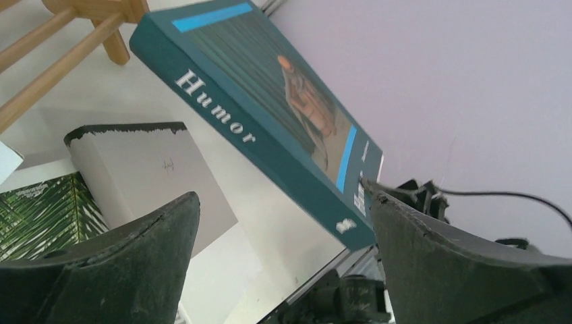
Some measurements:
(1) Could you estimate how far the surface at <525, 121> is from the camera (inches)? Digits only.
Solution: 22.8
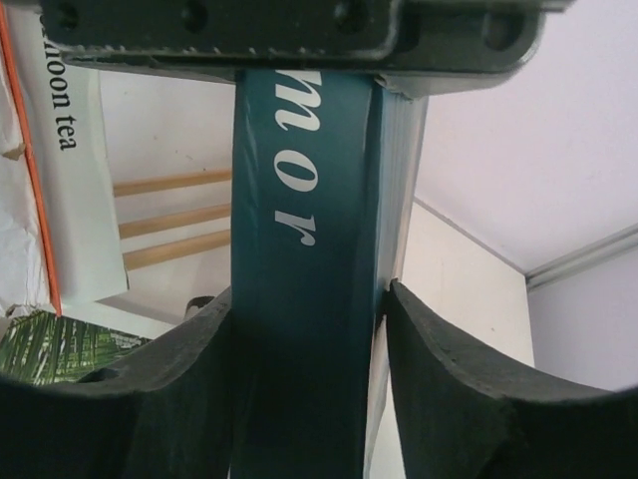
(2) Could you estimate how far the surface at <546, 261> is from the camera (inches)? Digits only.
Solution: 33.9
